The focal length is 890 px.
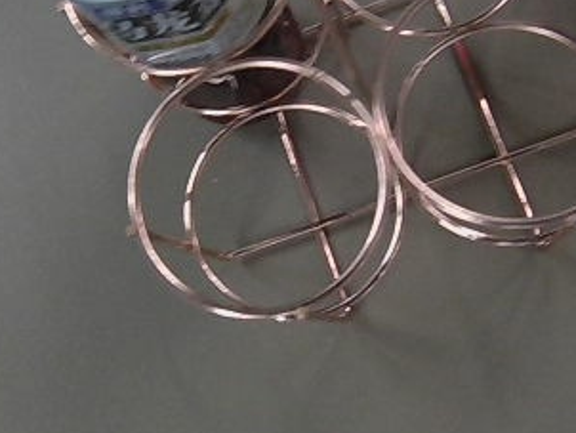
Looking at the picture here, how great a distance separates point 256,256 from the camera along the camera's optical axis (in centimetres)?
40.1

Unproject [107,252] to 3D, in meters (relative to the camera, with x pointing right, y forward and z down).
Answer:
(-0.084, 0.419, 0.017)

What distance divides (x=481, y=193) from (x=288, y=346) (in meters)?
0.107

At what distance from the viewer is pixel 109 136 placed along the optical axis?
42.8 cm

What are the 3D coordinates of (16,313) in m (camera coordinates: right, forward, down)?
(-0.128, 0.424, 0.046)

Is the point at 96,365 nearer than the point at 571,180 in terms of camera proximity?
No

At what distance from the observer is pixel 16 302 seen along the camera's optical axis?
0.425 metres

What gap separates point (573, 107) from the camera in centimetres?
38.0

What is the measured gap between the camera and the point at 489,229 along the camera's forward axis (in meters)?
0.379

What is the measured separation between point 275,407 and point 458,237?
10.8 centimetres

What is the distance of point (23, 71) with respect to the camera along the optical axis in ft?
1.457

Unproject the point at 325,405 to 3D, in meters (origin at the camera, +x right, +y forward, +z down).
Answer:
(0.016, 0.385, 0.081)

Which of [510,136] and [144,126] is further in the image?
[144,126]

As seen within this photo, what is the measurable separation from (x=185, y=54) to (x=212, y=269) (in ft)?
0.384

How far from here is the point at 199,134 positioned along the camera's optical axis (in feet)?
1.375

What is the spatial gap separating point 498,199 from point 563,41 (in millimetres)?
75

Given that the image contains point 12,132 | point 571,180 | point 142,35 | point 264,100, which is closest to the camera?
point 142,35

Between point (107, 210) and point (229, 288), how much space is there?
72 millimetres

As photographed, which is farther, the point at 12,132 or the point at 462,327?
the point at 12,132

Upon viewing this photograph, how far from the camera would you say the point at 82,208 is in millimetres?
425

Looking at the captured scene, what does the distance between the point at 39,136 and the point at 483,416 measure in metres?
0.246

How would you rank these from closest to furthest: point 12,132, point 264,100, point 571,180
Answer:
1. point 571,180
2. point 264,100
3. point 12,132

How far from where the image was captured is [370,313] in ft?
1.268
